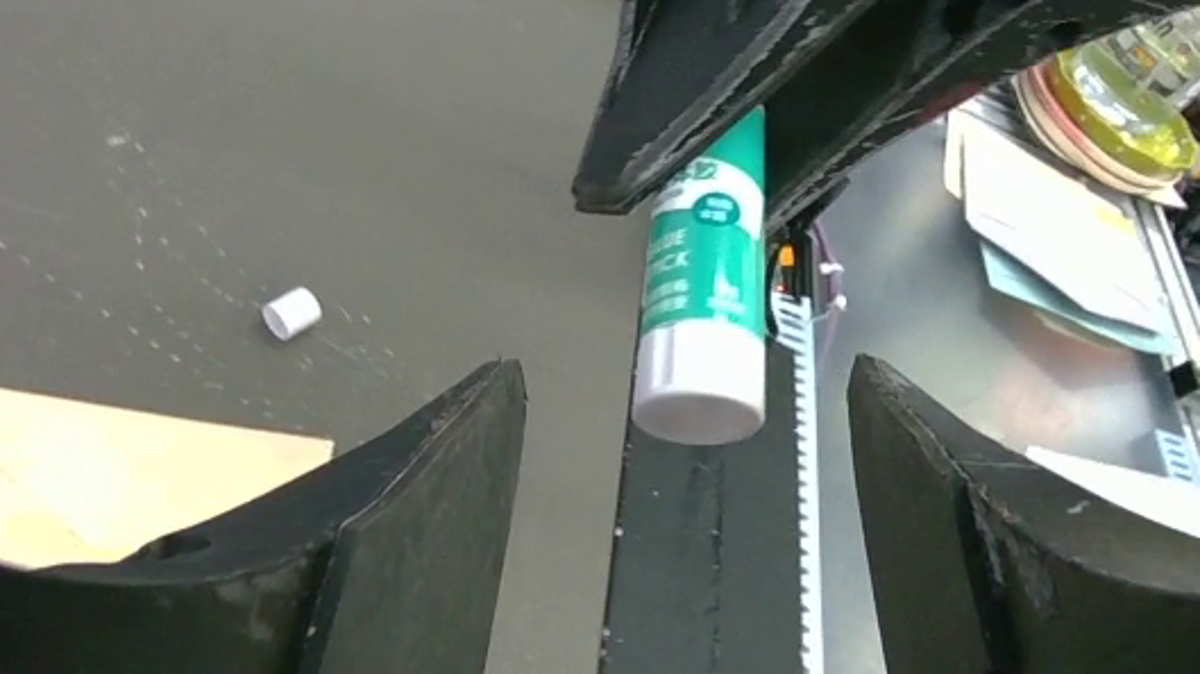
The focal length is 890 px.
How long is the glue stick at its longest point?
4.8 cm.
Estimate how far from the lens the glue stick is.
13.1 cm.
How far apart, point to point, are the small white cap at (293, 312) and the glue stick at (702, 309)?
38.0 cm.
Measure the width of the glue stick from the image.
1.8 cm.
